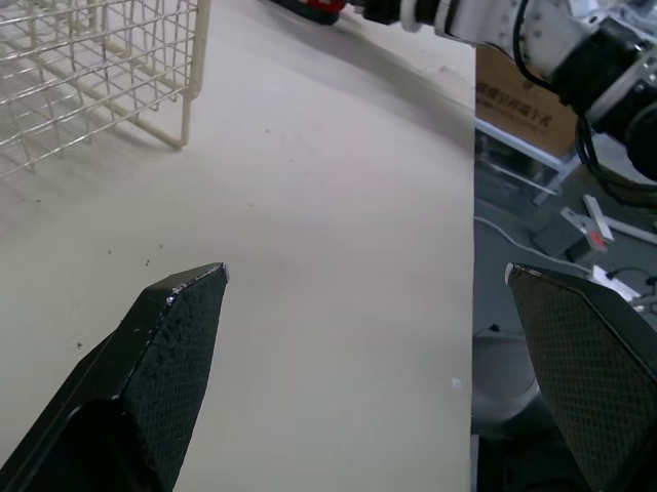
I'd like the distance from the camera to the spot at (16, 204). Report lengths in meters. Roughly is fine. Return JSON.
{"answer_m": 0.16}
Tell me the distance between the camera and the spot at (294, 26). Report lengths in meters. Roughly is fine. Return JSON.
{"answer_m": 0.33}
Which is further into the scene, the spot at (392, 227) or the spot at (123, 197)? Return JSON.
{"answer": "spot at (392, 227)"}
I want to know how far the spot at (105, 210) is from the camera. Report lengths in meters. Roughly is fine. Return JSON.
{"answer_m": 0.17}
